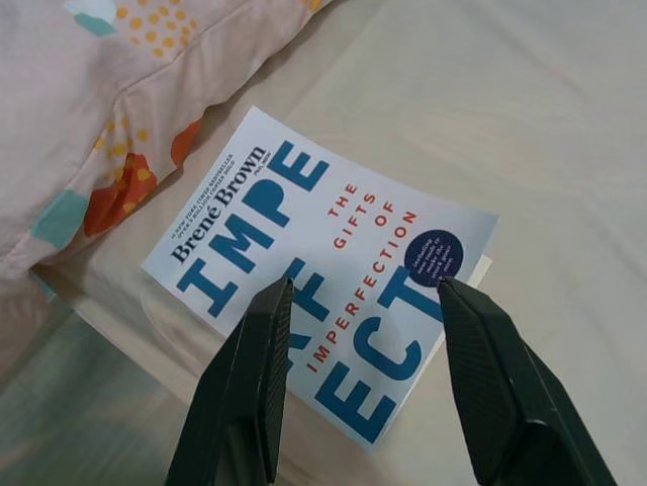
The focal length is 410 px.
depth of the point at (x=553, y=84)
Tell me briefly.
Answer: 35.4 centimeters from the camera.
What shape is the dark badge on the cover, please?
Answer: It is round.
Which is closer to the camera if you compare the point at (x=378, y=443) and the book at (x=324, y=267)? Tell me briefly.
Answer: The point at (x=378, y=443), it seems.
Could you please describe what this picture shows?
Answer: A paperback copy of a Brené Brown title lies on a pale sheet beside patterned fabric, with two dark gripper fingers reaching in from the bottom.
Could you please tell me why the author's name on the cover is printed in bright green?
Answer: The author's name is actually printed in a dark colour, not bright green.
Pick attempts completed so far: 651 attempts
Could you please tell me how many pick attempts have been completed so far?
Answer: 651 attempts
